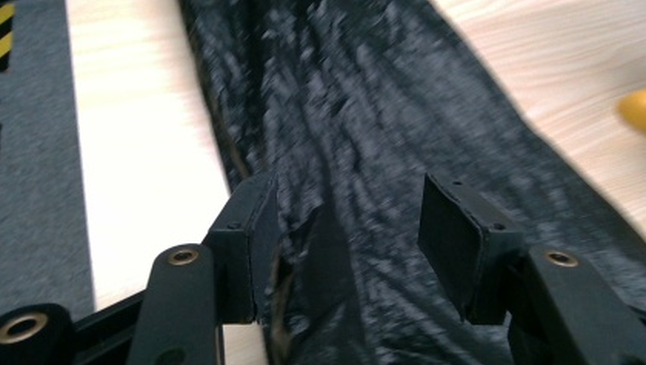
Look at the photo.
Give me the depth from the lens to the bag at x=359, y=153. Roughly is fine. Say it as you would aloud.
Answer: eighteen centimetres
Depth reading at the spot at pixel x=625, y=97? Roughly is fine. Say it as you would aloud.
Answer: twenty-six centimetres
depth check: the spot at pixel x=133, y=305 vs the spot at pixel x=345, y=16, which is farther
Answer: the spot at pixel x=345, y=16
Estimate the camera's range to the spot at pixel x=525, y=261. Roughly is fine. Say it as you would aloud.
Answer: seven centimetres
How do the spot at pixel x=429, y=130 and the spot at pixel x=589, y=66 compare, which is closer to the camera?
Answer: the spot at pixel x=429, y=130
